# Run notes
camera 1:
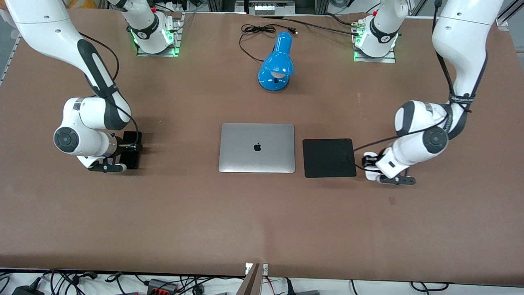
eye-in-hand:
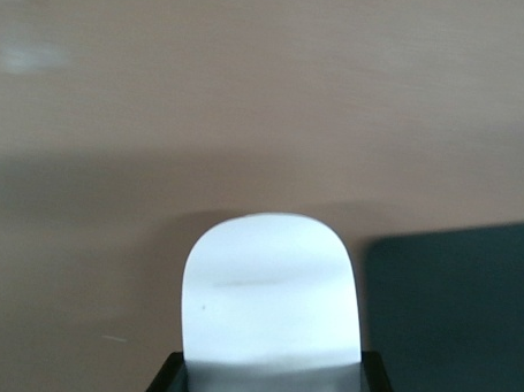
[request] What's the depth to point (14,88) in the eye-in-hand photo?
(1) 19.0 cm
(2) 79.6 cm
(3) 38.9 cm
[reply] 1
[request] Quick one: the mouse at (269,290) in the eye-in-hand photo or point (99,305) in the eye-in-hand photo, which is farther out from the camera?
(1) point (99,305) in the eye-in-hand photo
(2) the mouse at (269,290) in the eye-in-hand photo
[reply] 1
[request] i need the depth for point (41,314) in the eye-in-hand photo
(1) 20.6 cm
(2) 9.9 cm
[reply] 1
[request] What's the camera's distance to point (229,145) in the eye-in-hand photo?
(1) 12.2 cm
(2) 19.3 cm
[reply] 2
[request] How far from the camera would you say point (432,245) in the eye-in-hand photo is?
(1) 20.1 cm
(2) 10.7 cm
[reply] 1
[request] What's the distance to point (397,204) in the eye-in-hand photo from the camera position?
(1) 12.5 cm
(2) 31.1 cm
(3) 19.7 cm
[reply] 3
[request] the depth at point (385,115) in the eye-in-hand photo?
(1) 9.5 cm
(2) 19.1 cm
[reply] 2
